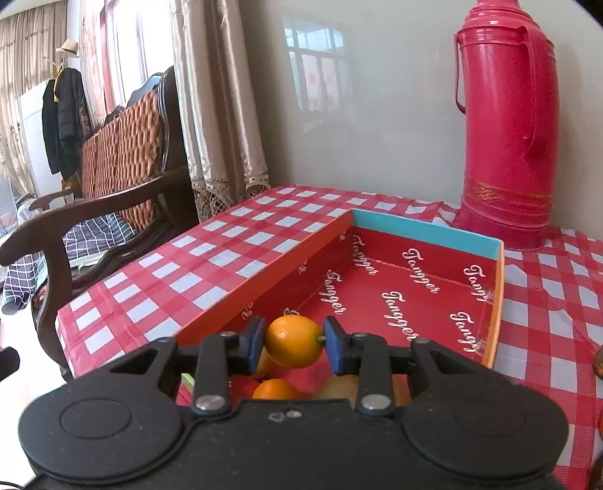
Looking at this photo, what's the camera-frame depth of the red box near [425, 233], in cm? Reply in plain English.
The range from the camera to the red box near [425, 233] is 25.6 centimeters.
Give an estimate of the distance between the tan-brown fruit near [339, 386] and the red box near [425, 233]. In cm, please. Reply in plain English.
The tan-brown fruit near [339, 386] and the red box near [425, 233] sit about 19.1 centimeters from each other.
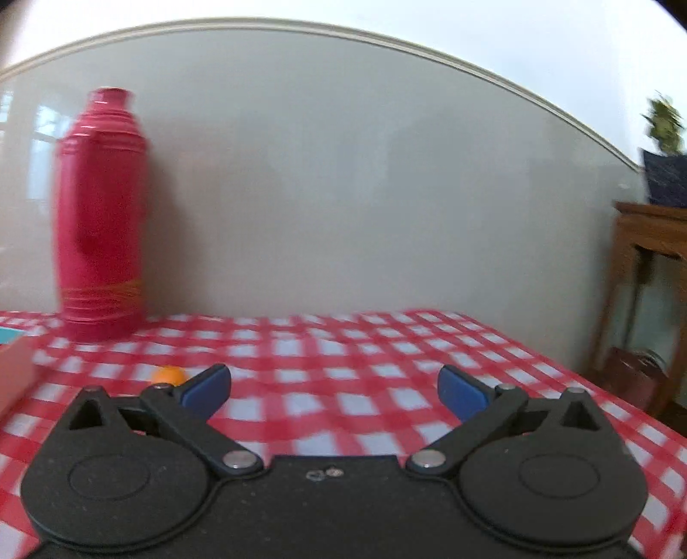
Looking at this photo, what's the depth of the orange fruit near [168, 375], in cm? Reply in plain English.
The range from the camera to the orange fruit near [168, 375] is 25.0 centimeters.
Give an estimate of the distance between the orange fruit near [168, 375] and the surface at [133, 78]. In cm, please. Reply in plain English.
The orange fruit near [168, 375] and the surface at [133, 78] sit about 53.1 centimeters from each other.
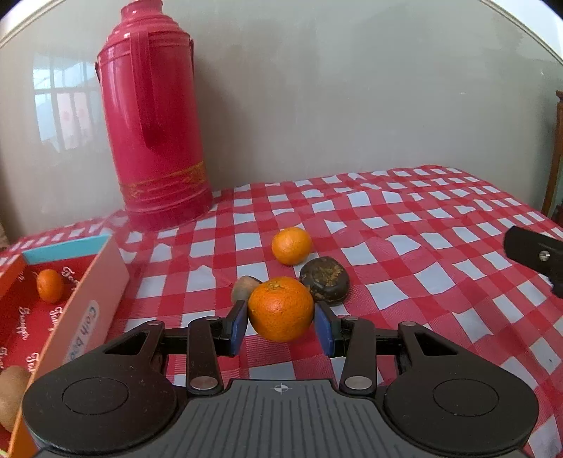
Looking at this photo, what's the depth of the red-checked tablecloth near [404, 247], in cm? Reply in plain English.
The range from the camera to the red-checked tablecloth near [404, 247] is 26.4 centimeters.
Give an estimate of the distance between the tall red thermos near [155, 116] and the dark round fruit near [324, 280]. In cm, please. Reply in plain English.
The tall red thermos near [155, 116] and the dark round fruit near [324, 280] sit about 27.6 centimeters from each other.
